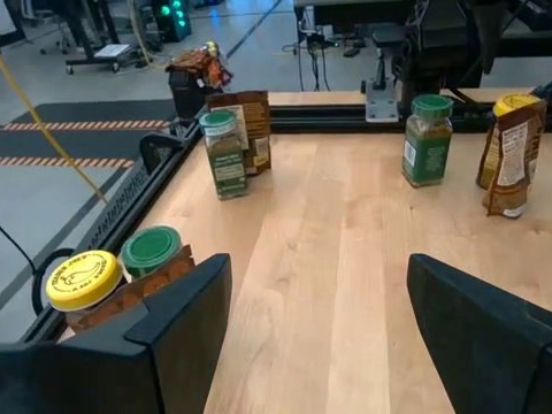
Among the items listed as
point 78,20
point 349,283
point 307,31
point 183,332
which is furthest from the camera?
point 78,20

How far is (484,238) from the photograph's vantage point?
39.1 centimetres

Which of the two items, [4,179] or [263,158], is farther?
[4,179]

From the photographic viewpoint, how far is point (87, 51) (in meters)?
3.849

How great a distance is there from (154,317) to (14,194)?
2.578m

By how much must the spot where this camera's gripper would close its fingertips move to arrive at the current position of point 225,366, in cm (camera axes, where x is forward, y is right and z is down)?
(20.1, -5.4, 11.3)

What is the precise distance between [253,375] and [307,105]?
49.3cm

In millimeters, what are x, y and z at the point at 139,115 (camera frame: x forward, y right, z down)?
(2837, -1026, -689)

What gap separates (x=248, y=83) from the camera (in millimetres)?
3100

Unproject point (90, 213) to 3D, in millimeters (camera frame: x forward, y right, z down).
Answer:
(1935, -955, 33)

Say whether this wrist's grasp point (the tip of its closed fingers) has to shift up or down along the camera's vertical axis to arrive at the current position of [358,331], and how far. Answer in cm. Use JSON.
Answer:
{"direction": "down", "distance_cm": 8.8}

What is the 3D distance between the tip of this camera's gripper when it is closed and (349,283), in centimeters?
26.7

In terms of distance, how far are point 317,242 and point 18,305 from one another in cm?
156.4

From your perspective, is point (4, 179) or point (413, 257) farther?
point (4, 179)

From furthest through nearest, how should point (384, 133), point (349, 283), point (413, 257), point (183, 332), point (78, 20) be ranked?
1. point (78, 20)
2. point (384, 133)
3. point (349, 283)
4. point (413, 257)
5. point (183, 332)

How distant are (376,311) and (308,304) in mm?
62

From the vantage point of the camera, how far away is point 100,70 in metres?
3.837

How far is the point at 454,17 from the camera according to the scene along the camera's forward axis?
48.1 centimetres

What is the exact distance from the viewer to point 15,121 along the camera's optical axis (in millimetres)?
3045

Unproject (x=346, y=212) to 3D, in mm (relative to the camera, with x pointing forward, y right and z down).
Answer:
(451, 86, 6)

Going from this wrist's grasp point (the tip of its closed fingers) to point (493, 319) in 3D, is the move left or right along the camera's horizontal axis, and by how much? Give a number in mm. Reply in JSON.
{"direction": "right", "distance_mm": 28}

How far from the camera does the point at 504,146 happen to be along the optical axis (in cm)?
37.2

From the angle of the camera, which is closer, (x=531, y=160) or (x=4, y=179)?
(x=531, y=160)

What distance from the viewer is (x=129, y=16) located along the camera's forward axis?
167.14 inches

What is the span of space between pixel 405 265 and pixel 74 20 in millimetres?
4433

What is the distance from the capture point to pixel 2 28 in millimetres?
4709

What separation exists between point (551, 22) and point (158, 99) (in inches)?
111.33
